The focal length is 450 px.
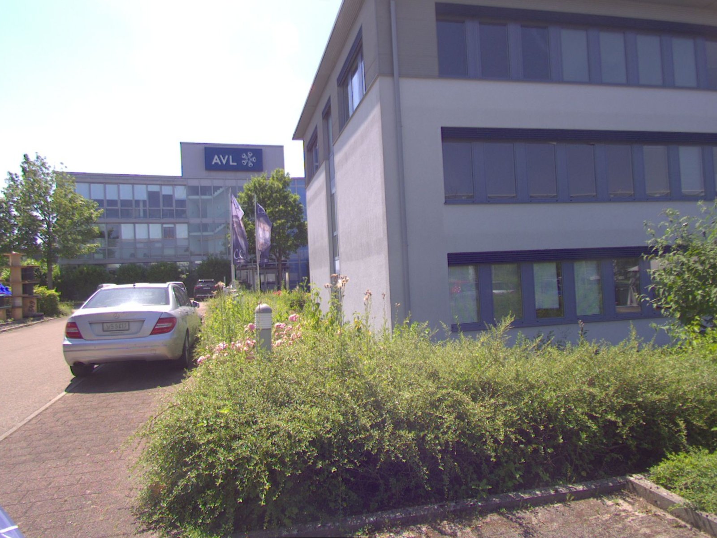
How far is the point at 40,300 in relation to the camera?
20624 mm

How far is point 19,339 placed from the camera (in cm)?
1265

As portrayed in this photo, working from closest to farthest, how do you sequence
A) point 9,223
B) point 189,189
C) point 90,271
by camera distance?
point 9,223 < point 90,271 < point 189,189

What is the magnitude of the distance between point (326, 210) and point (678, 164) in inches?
461

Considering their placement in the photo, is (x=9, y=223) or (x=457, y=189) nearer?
(x=457, y=189)

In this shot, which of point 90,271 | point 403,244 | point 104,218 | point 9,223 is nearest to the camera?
point 403,244

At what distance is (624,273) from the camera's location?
13.1 metres

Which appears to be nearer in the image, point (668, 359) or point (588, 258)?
point (668, 359)

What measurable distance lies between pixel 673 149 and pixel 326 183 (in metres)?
11.6

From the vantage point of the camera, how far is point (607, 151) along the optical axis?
13179mm

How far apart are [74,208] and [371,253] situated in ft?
86.5

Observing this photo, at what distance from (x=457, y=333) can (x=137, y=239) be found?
37.2 metres

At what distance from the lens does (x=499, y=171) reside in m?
12.4

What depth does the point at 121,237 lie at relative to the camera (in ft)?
131

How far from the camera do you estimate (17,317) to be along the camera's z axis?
18.3 m

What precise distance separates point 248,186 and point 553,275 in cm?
2913

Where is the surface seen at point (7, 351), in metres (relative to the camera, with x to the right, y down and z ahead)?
(-8.31, 1.90, 10.03)

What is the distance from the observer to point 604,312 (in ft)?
42.4

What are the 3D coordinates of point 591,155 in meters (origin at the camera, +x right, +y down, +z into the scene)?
(6.50, -3.09, 13.00)

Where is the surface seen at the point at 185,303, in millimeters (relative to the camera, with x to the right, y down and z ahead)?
(-3302, 645, 8306)

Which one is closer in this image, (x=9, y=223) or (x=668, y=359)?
(x=668, y=359)

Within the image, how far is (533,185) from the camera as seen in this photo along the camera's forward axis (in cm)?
1260

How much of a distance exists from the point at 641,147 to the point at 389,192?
25.4 feet
